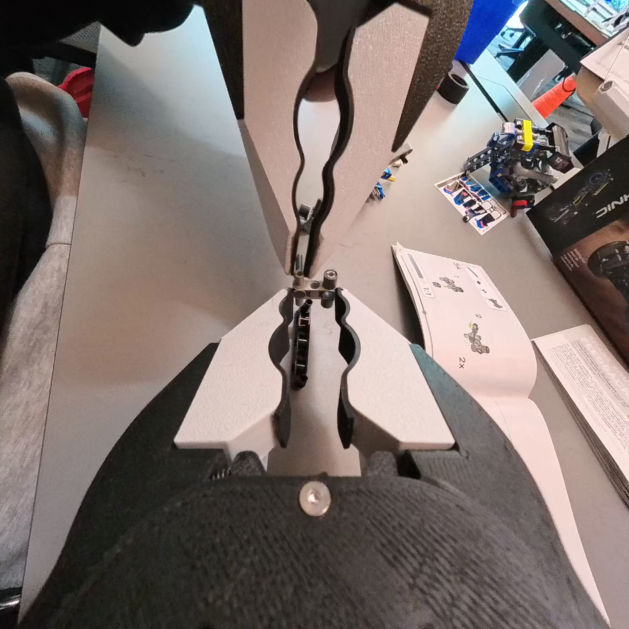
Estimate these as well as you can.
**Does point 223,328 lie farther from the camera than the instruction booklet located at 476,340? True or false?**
false

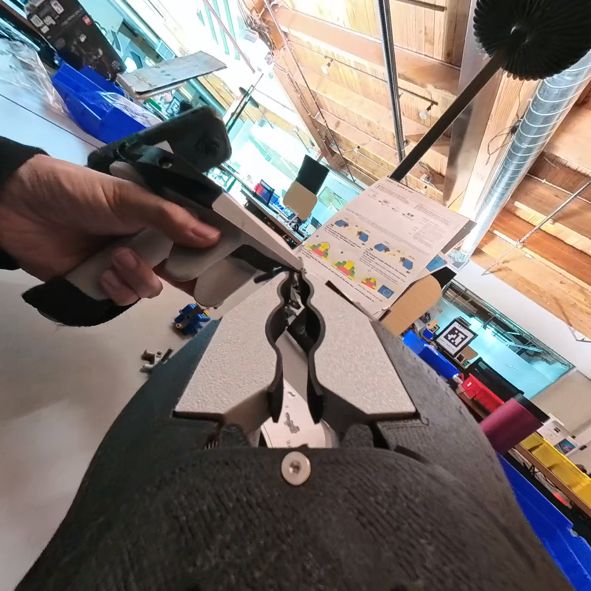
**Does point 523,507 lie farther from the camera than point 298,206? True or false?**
false

